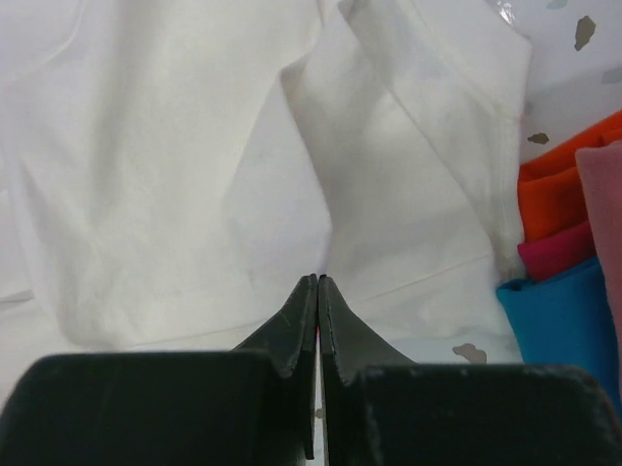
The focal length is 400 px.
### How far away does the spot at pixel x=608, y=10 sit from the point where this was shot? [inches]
Around 6.4 inches

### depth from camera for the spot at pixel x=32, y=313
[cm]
Around 29.4 centimetres

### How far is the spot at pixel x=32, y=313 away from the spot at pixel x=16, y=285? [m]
Around 0.023 metres

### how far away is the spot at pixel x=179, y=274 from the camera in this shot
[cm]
Around 24.3 centimetres

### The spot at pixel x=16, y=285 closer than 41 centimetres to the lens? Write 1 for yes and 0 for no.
1

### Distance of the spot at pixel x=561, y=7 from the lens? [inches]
Around 6.6 inches

